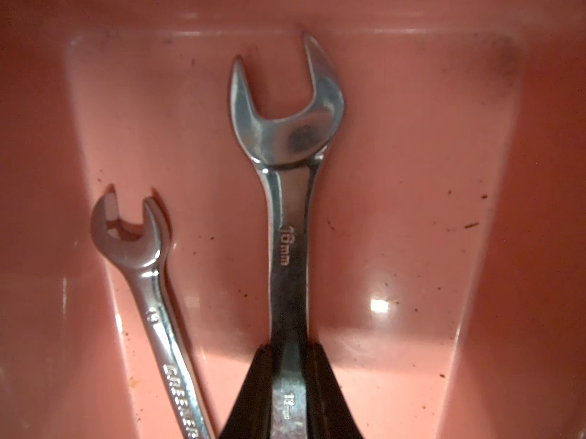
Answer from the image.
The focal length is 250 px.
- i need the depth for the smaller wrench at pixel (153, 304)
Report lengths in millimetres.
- 91 millimetres
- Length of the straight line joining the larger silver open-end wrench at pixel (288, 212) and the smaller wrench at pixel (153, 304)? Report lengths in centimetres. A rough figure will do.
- 6 centimetres
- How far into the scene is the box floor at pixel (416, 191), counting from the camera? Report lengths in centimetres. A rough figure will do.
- 8 centimetres
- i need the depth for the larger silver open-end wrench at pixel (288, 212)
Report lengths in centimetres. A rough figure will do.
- 8 centimetres
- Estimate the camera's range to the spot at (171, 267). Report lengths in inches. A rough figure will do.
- 4 inches
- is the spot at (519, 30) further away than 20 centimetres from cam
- no
